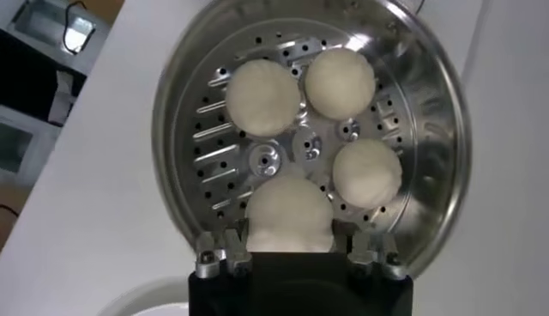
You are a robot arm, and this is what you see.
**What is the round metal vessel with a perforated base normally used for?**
It is normally used for steaming food.

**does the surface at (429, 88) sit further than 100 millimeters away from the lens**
yep

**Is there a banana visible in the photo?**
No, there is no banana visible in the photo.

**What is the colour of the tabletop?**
The tabletop is white.

